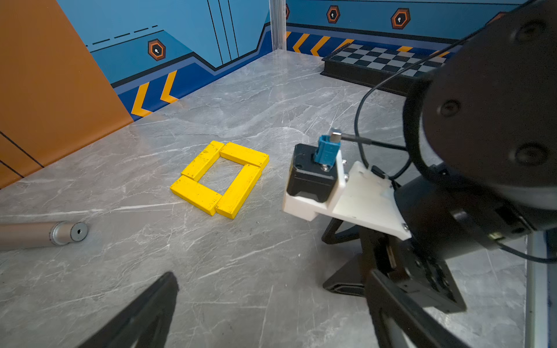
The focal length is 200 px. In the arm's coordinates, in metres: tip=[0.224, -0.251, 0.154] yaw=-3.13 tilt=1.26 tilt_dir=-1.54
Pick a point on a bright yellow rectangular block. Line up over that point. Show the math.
Bright yellow rectangular block: pixel (229, 206)
Going straight down, the gripper lands at: (281, 332)
Error right in the image ≈ -0.071 m
Error up in the image ≈ 0.135 m
Image right, in the arm's axes = (cos(yaw), sin(yaw)) = (cos(-3.13), sin(-3.13)) = (-1.000, -0.012)
Image up, in the arm's axes = (-sin(yaw), cos(yaw)) = (0.012, -1.000)
Move = error right × image right + error up × image up = -0.071 × (-1.000, -0.012) + 0.135 × (0.012, -1.000) = (0.073, -0.134) m
New position = tip + move = (0.224, -0.251) + (0.073, -0.134) = (0.297, -0.385) m
Distance to move = √(0.073² + (-0.134)²) = 0.153 m
Lined up already (within 0.02 m)? 0.153 ≥ 0.02, so no
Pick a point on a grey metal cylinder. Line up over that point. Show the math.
Grey metal cylinder: pixel (68, 230)
Going straight down, the gripper lands at: (281, 332)
Error right in the image ≈ -0.286 m
Error up in the image ≈ 0.103 m
Image right, in the arm's axes = (cos(yaw), sin(yaw)) = (cos(-3.13), sin(-3.13)) = (-1.000, -0.012)
Image up, in the arm's axes = (-sin(yaw), cos(yaw)) = (0.012, -1.000)
Move = error right × image right + error up × image up = -0.286 × (-1.000, -0.012) + 0.103 × (0.012, -1.000) = (0.287, -0.100) m
New position = tip + move = (0.224, -0.251) + (0.287, -0.100) = (0.511, -0.351) m
Distance to move = √(0.287² + (-0.100)²) = 0.304 m
Lined up already (within 0.02 m)? 0.304 ≥ 0.02, so no
